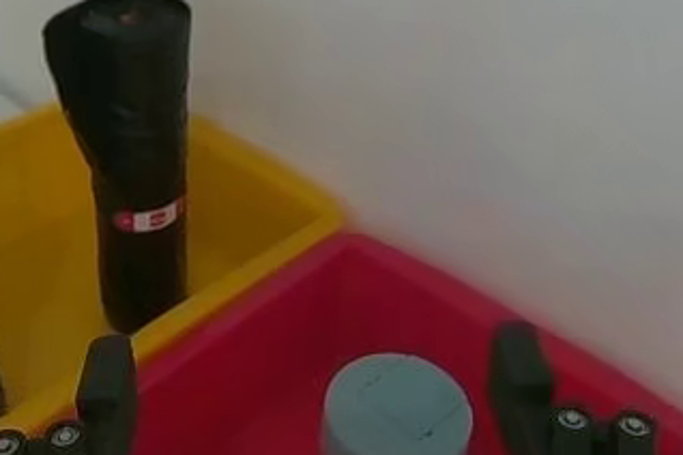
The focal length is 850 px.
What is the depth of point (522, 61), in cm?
31.4
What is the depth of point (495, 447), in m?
0.354
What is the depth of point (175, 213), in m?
0.379
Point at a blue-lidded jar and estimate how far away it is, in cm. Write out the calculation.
Location: (391, 428)
Edge pixels: (322, 432), (467, 447)
Span in the image = √((467 - 322)² + (447 - 432)²) = 146 px
True span ≈ 4.7 cm
Distance from the camera = focal length · true span / span in the image = 850 · 4.7 / 146 = 27.4 cm
